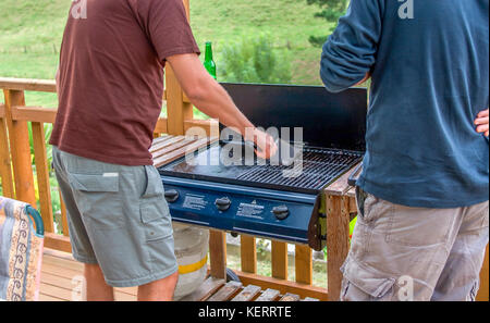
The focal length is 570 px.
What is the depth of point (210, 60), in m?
2.795
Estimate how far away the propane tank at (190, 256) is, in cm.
280.9
